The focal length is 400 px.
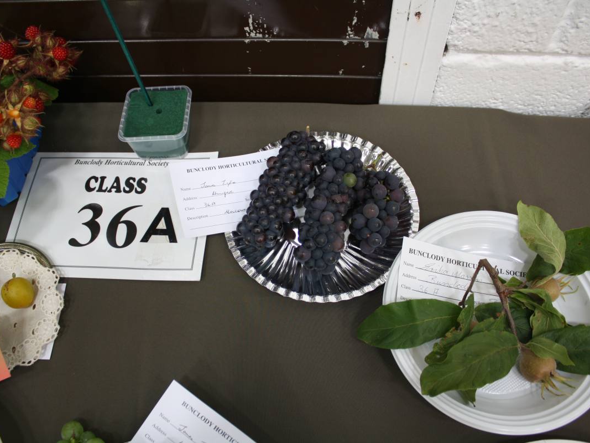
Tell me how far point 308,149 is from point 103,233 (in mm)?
370

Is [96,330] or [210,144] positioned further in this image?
[210,144]

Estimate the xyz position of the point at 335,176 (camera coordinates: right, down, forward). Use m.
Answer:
(0.06, -0.06, 0.55)

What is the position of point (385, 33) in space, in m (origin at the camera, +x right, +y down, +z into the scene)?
(0.15, -0.31, 0.66)

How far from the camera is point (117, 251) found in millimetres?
638

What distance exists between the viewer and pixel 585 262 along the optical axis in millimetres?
493

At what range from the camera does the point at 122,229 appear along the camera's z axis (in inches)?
25.8

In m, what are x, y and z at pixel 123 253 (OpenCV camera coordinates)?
(-0.28, 0.05, 0.64)

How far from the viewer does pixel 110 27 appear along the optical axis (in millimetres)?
671

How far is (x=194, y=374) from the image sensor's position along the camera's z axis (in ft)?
1.83

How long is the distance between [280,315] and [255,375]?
91mm

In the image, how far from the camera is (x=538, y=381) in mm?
490

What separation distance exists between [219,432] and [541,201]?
611 mm

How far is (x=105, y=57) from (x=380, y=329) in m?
0.67

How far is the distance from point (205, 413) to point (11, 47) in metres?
0.62

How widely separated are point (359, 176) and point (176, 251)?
0.31 metres

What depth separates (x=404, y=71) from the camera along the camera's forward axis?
0.71m

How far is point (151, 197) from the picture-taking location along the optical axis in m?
0.68

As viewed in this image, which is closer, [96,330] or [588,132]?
[96,330]

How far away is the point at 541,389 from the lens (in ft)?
1.63

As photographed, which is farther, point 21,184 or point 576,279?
point 21,184
